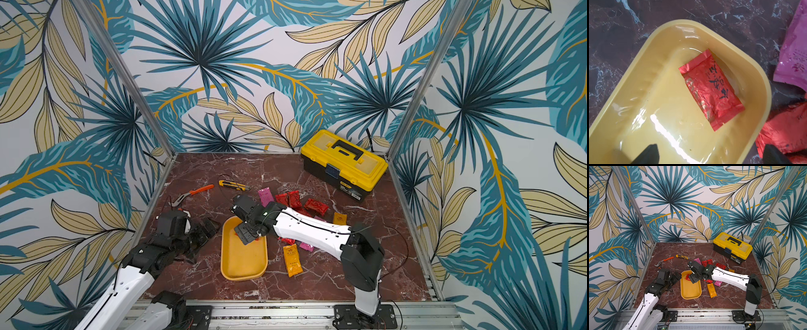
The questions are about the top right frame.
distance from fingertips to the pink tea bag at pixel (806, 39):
0.198 metres.
